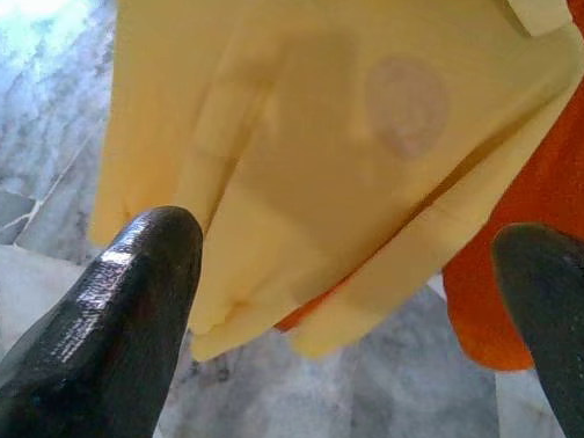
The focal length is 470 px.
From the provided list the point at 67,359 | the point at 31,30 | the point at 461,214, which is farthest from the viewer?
the point at 31,30

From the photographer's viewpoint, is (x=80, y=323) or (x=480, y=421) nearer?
(x=80, y=323)

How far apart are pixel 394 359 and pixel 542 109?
2.277 feet

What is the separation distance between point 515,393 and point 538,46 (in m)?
0.857

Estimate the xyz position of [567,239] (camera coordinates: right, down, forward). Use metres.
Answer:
(0.050, 0.004, 0.081)

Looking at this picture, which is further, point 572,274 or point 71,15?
point 71,15

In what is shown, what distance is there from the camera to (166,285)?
0.246 feet

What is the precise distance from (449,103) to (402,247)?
9.5 centimetres

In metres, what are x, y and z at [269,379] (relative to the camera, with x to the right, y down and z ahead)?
(-0.035, 0.262, 0.770)

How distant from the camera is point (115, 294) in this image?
67 millimetres

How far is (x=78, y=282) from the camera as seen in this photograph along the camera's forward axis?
0.079 m

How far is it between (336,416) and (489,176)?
619 mm

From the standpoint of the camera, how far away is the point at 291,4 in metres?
0.277

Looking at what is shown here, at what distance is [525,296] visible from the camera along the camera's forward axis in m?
0.086

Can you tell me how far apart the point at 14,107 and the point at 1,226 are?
25.4 cm

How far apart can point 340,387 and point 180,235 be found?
77.6 cm

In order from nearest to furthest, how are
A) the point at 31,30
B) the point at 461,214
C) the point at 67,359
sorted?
the point at 67,359 → the point at 461,214 → the point at 31,30

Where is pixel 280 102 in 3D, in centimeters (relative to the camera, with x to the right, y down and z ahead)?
(-0.7, -7.7, 30.9)

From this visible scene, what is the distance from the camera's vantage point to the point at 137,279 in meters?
0.071

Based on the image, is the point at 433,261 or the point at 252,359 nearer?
the point at 433,261

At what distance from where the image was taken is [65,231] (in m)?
0.790

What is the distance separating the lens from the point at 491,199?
274 mm

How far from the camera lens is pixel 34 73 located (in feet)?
3.073
